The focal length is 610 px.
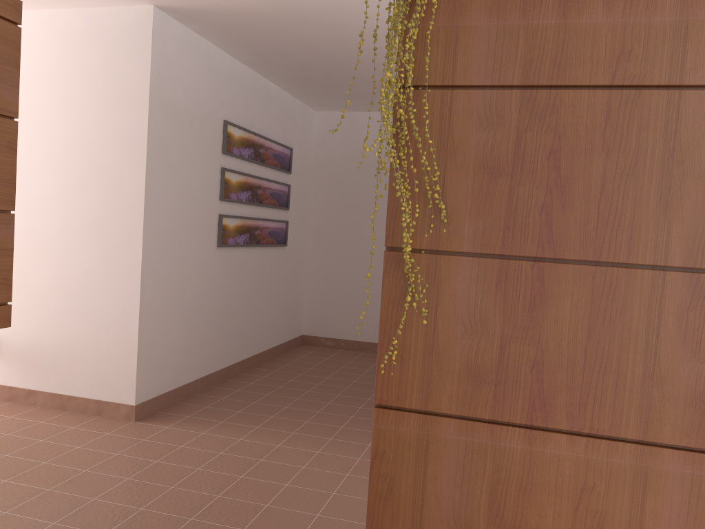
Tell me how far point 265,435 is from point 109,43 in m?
2.54

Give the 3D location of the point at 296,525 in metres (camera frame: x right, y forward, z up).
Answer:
(-0.23, 2.55, -1.09)

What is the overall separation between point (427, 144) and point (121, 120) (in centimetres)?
276

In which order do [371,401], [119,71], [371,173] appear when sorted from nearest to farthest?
[119,71]
[371,401]
[371,173]

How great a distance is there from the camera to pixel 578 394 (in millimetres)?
1423

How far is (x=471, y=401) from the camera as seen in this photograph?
149cm

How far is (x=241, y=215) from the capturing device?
16.3 ft

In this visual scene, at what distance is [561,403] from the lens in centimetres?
143

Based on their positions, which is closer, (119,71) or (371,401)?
(119,71)

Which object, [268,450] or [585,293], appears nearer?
[585,293]

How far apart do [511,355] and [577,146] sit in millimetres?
511

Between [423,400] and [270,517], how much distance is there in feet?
4.65

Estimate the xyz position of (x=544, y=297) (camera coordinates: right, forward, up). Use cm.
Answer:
(45, 144, -8)

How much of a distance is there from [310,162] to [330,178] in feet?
0.89

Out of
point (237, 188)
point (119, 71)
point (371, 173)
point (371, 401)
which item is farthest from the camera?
point (371, 173)

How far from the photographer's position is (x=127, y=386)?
3.74 m

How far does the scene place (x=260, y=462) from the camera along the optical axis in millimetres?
3209

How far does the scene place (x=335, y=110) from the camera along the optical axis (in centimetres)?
639

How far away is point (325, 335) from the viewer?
6.55m

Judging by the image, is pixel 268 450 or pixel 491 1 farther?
pixel 268 450

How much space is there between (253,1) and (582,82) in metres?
2.54

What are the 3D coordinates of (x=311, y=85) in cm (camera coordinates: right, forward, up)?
(-36, 536, 157)

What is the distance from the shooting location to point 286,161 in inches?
227
